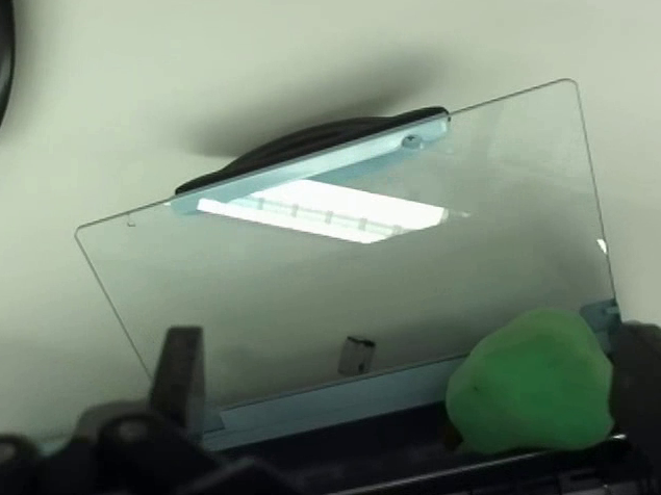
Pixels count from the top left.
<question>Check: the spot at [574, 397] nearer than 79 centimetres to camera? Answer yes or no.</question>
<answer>Yes.</answer>
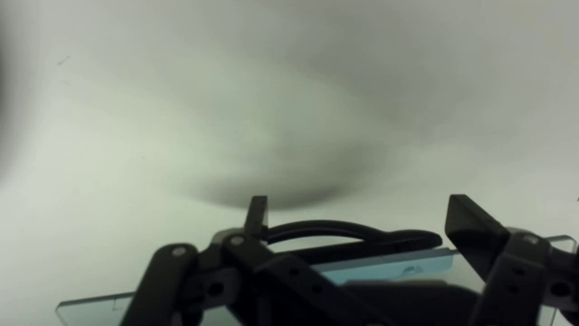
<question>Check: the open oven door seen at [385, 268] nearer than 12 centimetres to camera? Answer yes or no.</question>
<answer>No.</answer>
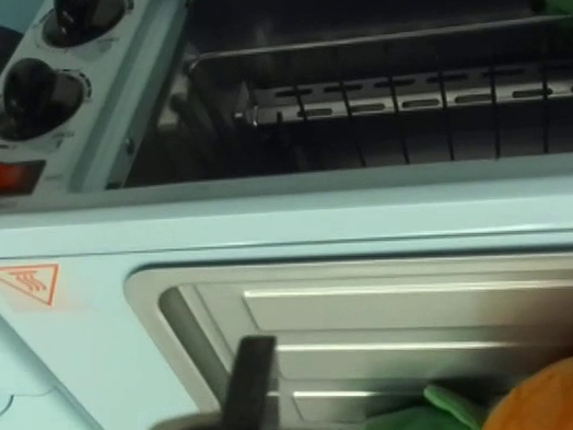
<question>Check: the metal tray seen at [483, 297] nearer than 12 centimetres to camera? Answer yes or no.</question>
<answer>No.</answer>
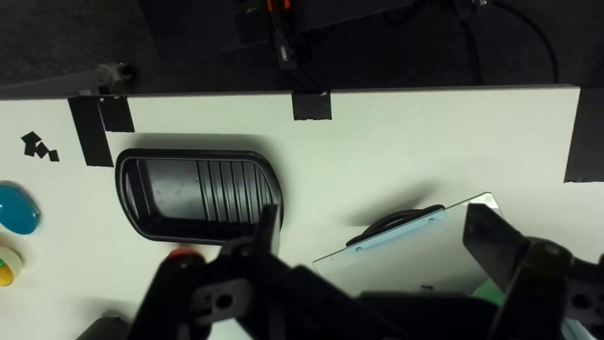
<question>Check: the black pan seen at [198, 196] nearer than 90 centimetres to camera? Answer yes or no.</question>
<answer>Yes.</answer>
